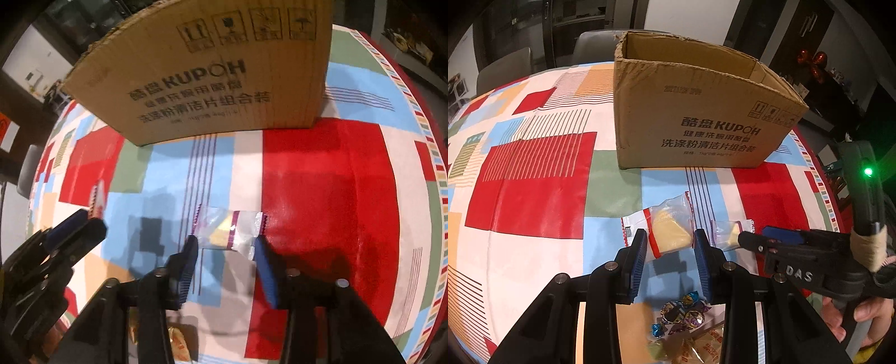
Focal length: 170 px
(1) How far do you reckon point (563, 208) is from the patchwork-patterned counter at (532, 182) in mm?
Solution: Taking depth into account, point (563, 208) and the patchwork-patterned counter at (532, 182) are 74 mm apart.
(2) Let me know the depth of point (567, 225). [mm]
Solution: The z-distance from the camera to point (567, 225) is 175 mm.
(3) Which of these is closer to the viewer: the patchwork-patterned counter at (532, 182) or point (539, 133)?
Solution: Between the patchwork-patterned counter at (532, 182) and point (539, 133), the one that comes first in depth is the patchwork-patterned counter at (532, 182).
(4) So is point (563, 208) further from the camera than 100 mm, would you say? Answer yes or no.
Solution: yes
(5) quick q: point (774, 143) under 440 mm from the cam? Answer yes or no.
Solution: yes
(6) So how far away from us is point (637, 208) in this picture in mm?
Solution: From the lens, point (637, 208) is about 203 mm away.
(7) Tell me how far into the scene point (632, 179) sits, measured from the camera. [mm]
Solution: The camera sees point (632, 179) at a depth of 221 mm.
(8) How far from point (539, 133) is point (632, 179) in mm?
Solution: Point (539, 133) lies at a distance from point (632, 179) of about 205 mm.
